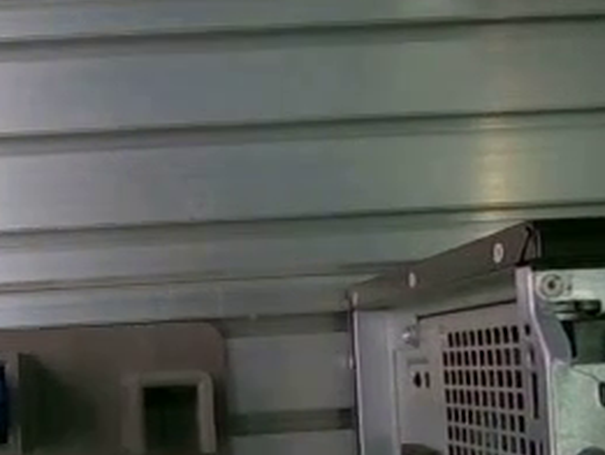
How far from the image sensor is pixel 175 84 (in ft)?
1.269

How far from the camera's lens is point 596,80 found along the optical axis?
1.386 ft

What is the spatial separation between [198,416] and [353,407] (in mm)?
78

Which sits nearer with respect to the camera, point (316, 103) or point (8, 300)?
point (8, 300)

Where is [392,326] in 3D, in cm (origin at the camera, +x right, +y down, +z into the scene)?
(3.4, 3.9, 36.9)

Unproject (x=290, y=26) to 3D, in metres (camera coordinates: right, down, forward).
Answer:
(-0.006, -0.083, 0.400)

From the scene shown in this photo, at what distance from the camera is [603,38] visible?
1.398 ft

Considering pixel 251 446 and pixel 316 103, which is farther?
pixel 316 103

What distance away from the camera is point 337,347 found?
0.382 meters

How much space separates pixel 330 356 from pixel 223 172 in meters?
0.087

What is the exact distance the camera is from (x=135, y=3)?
389 mm

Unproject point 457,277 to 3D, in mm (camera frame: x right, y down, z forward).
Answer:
(42, 14, 266)

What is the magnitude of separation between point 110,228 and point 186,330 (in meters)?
0.052

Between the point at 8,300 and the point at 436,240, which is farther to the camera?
the point at 436,240

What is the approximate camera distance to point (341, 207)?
39.2 centimetres

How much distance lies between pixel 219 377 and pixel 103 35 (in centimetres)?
14.9

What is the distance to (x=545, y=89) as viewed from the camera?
1.370 ft

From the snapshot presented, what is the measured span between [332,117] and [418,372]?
115 mm

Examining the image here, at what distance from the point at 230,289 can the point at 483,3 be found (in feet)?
0.529

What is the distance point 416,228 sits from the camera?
397mm

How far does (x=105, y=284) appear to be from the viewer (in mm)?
368
